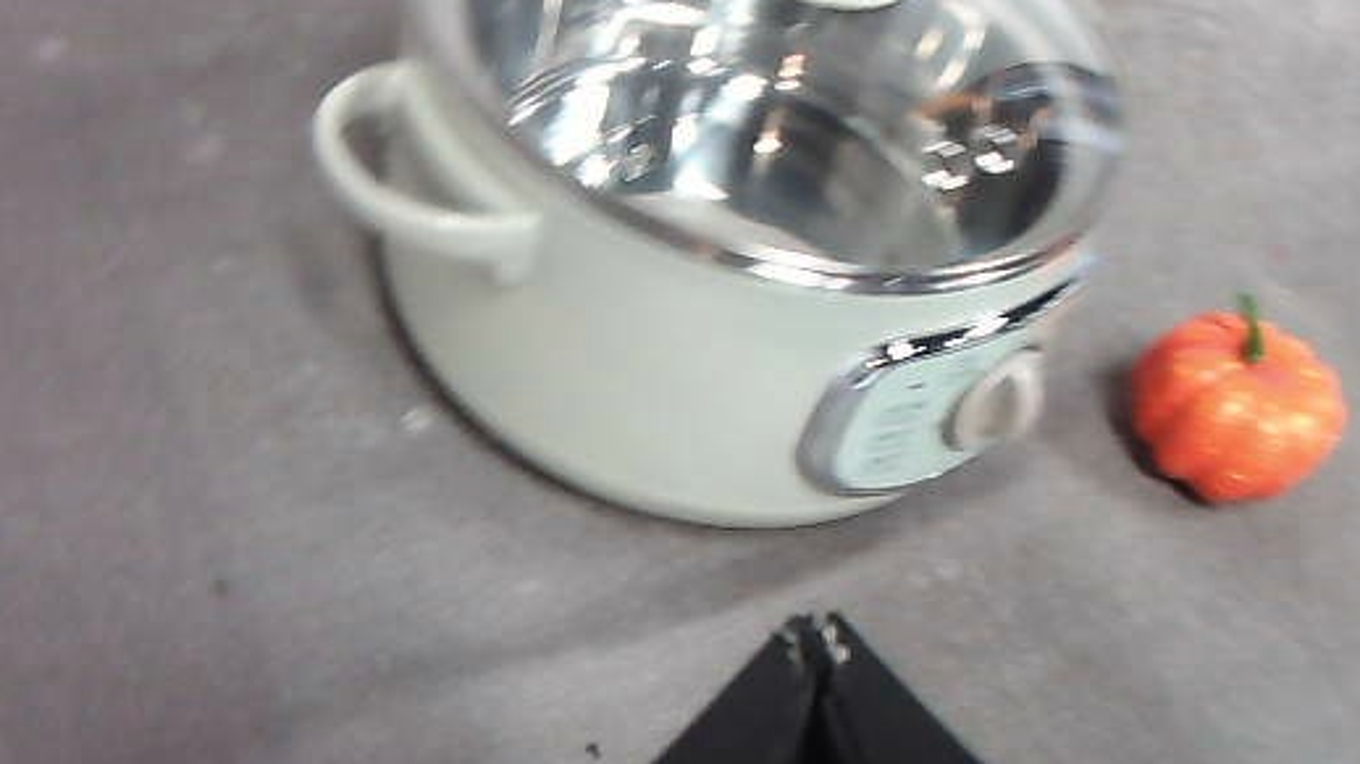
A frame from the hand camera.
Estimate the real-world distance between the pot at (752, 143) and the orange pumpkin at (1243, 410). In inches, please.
9.0 in.
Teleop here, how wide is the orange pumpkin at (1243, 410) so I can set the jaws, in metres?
0.080 m.
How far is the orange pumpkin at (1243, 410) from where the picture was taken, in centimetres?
47.2 cm.
